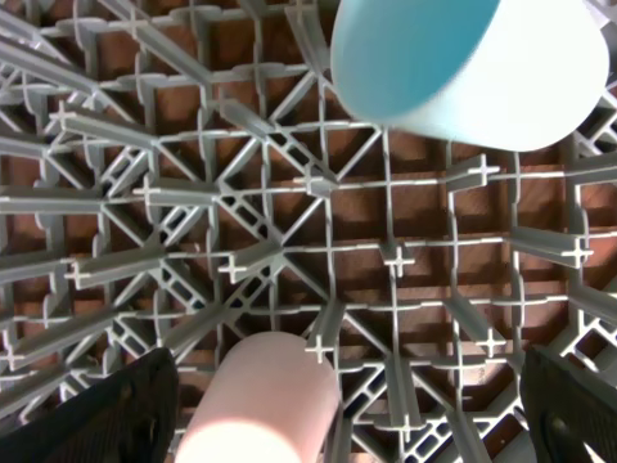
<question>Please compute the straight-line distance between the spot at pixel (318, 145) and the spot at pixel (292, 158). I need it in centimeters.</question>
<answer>approx 1.8 centimeters</answer>
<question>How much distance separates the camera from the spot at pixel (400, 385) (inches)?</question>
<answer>Around 8.6 inches.</answer>
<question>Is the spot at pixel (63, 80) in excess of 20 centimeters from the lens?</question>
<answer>yes</answer>
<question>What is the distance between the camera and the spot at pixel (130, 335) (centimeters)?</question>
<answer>About 28.1 centimeters.</answer>
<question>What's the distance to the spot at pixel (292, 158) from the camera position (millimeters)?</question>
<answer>It's 258 millimeters away.</answer>
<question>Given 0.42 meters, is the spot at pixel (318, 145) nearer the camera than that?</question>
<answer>yes</answer>
